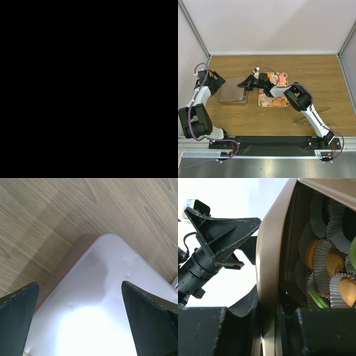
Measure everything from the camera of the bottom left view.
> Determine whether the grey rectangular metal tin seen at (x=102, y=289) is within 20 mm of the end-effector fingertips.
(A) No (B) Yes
A
